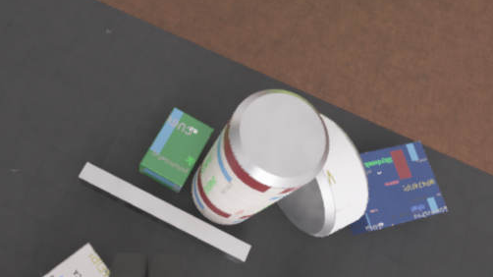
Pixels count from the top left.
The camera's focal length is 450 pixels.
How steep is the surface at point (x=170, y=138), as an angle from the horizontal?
0 deg
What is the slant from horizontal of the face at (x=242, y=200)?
90 deg
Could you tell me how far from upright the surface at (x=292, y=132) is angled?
90 deg
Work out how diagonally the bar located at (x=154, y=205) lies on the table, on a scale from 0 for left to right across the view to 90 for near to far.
24 deg
